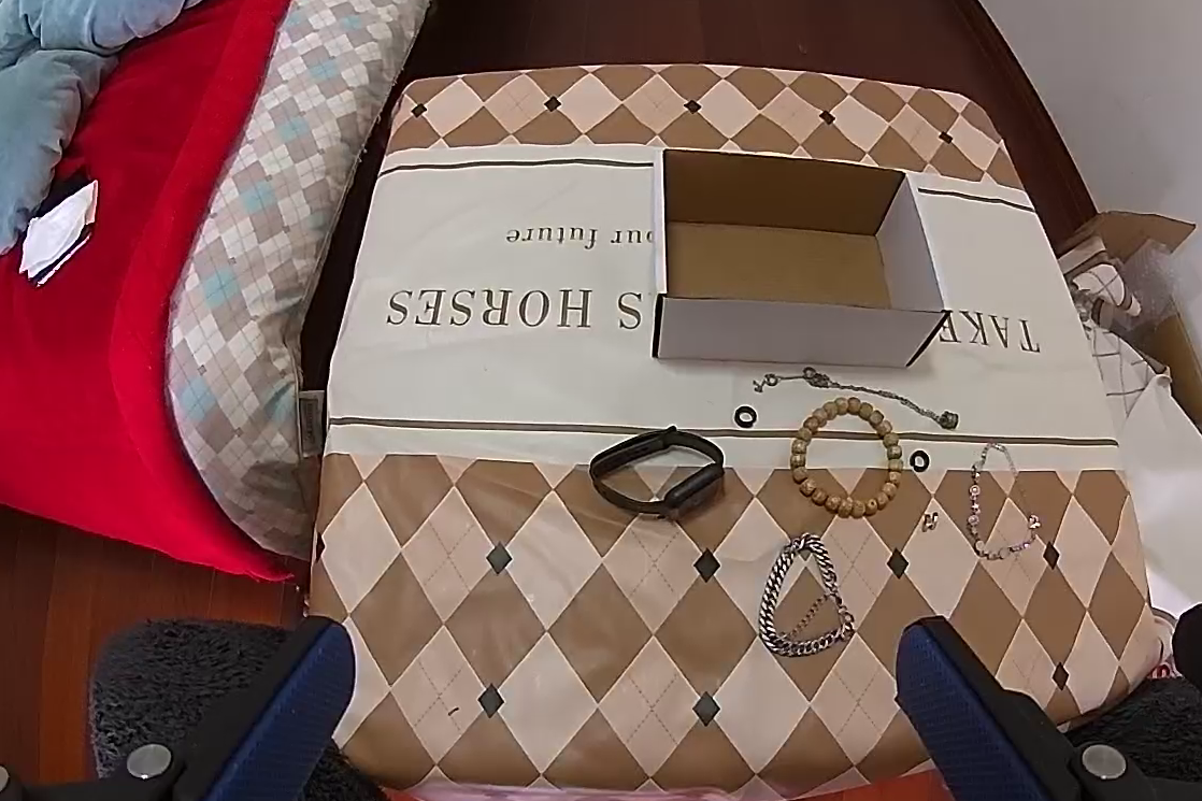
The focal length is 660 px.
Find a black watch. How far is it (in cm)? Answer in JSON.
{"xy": [698, 486], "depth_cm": 37.7}
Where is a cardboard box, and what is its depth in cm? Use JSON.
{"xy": [775, 258], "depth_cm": 45.6}
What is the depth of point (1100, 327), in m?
0.770
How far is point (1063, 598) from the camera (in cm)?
36.2
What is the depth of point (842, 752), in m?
0.331
